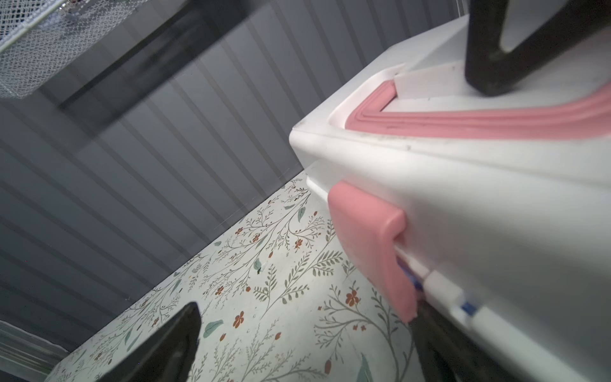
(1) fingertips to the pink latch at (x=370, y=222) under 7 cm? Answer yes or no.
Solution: yes
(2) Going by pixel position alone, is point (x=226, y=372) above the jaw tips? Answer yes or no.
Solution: no
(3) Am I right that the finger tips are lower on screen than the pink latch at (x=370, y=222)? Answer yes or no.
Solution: yes
